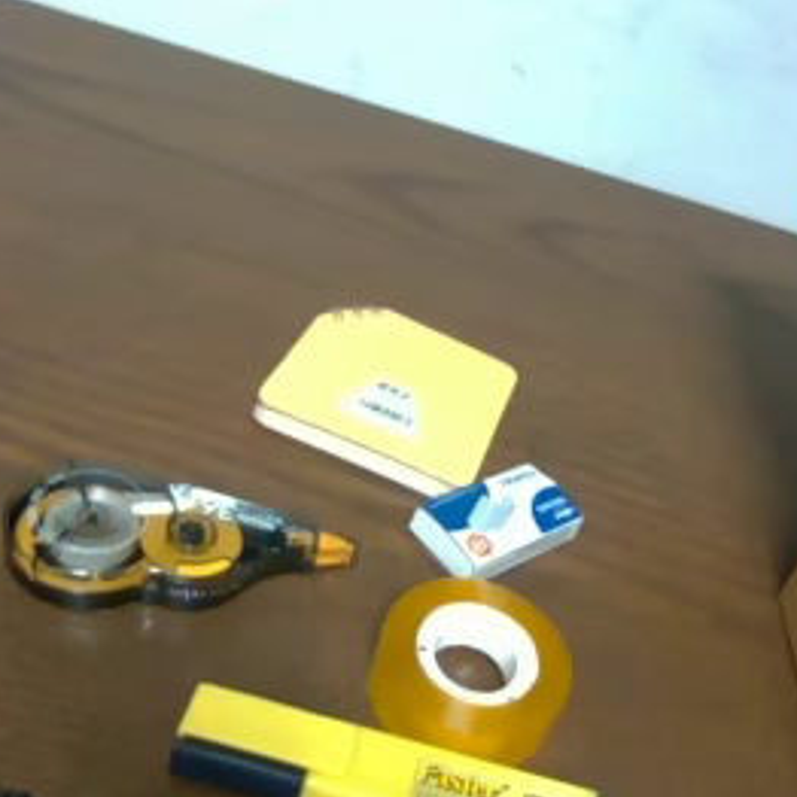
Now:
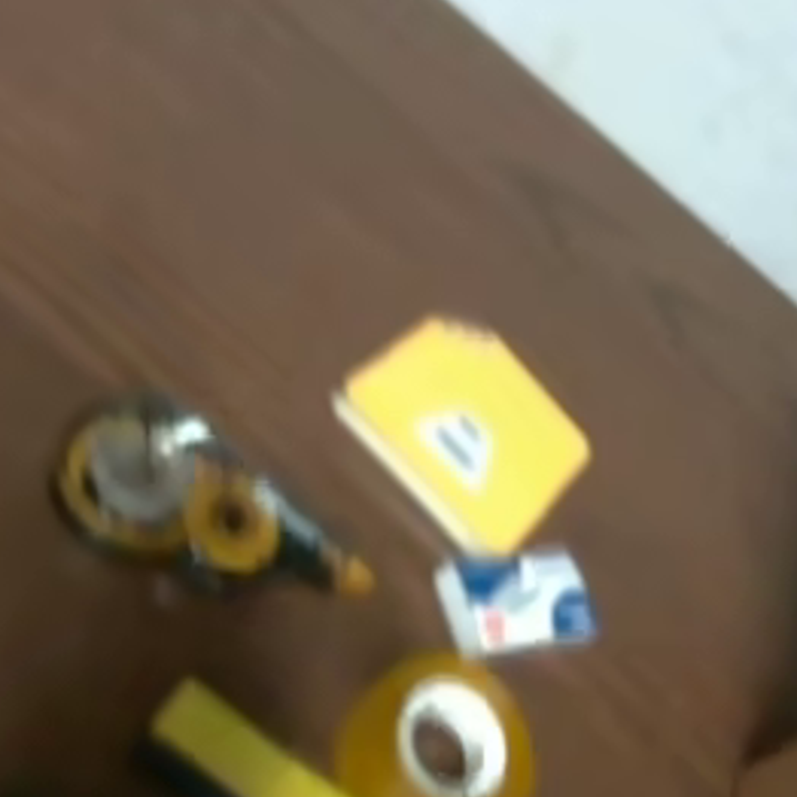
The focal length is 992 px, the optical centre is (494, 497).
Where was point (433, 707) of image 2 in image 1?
[448, 630]
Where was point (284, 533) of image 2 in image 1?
[245, 533]
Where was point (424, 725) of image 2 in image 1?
[445, 649]
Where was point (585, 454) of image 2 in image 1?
[516, 379]
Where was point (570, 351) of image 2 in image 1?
[466, 301]
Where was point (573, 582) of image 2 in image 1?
[543, 482]
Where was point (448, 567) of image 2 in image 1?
[418, 512]
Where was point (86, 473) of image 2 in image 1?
[37, 543]
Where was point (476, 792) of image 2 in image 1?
[518, 688]
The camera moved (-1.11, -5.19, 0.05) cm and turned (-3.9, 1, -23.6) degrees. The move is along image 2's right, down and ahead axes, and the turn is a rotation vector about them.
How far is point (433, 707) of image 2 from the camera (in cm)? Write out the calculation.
Match in image 1: (448, 630)
Lens distortion: small
With the camera's turn undone = (448, 630) rotated by (3.9, -1, 23.6) degrees = (396, 531)
Shift in y = 531 - 707 = -176 px
Pixels from centre = 531 - 497 = 34 px
Depth = (focal length × move down - pixels from centre × move ahead) / shift = (992 × (-5.19) - 34 × 0.05) / (-176) = (-5148.48 - 1.7) / (-176) = -5150.18 / (-176) = 29.3 cm
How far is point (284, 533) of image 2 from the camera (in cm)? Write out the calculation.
Match in image 1: (245, 533)
Lens distortion: small
With the camera's turn undone = (245, 533) rotated by (3.9, -1, 23.6) degrees = (246, 360)
Shift in y = 360 - 533 = -173 px
Pixels from centre = 360 - 497 = -137 px
Depth = (focal length × move down - pixels from centre × move ahead) / shift = (992 × (-5.19) - (-137) × 0.05) / (-173) = (-5148.48 - (-6.85)) / (-173) = -5141.63 / (-173) = 29.7 cm
